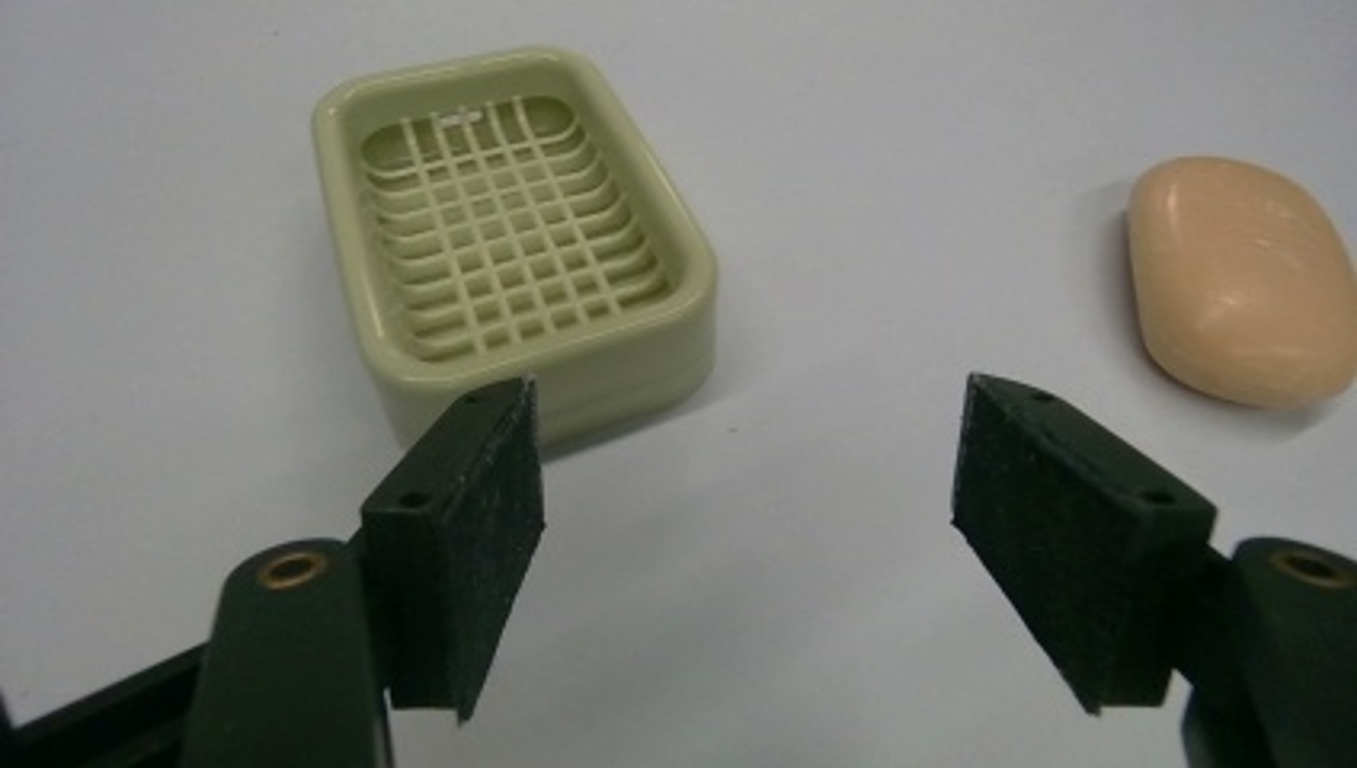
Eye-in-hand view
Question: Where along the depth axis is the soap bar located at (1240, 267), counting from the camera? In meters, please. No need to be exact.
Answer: 0.19 m

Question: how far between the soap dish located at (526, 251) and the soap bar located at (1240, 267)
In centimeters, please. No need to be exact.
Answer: 19 cm

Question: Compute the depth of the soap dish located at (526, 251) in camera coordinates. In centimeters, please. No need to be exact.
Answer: 19 cm

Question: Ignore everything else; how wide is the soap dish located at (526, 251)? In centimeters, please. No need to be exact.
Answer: 8 cm

